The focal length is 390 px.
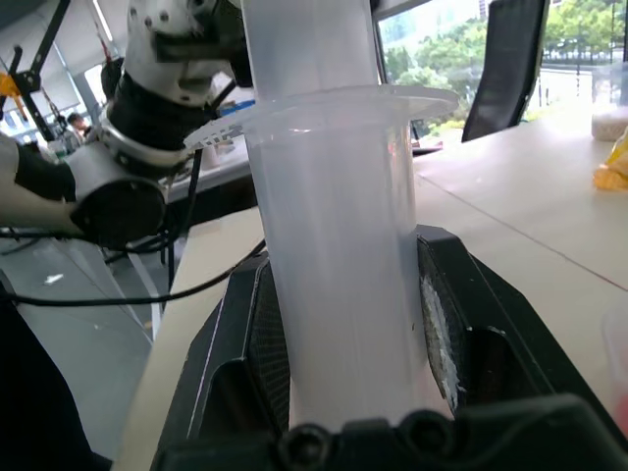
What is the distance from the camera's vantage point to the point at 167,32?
220mm

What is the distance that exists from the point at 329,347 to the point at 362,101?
0.049m

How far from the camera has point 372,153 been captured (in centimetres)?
7.5

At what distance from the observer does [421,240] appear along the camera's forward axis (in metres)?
0.084

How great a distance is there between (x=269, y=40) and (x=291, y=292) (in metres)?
0.053

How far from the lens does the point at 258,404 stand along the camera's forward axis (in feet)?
0.209

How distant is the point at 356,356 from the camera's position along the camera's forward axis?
8.0cm

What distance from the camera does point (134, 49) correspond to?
228mm

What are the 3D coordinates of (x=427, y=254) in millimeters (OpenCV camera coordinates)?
(24, 4, 80)

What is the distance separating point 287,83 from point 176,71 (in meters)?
0.189

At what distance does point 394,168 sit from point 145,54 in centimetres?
20.8

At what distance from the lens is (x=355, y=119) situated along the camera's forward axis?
0.073 metres

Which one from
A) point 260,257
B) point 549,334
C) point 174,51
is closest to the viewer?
point 549,334

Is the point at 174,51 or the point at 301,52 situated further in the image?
the point at 174,51

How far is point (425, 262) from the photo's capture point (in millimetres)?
80

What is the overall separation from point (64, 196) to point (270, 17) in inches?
10.17

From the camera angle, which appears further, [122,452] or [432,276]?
[122,452]

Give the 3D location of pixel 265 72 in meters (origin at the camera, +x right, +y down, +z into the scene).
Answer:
(-0.009, -0.035, 0.082)

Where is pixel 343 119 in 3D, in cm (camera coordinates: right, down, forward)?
(0.7, -2.2, 7.2)

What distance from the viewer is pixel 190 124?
26.6cm

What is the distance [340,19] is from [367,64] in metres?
0.010

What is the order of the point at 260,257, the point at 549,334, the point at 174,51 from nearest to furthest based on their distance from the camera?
the point at 549,334, the point at 260,257, the point at 174,51

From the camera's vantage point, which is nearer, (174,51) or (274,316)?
(274,316)
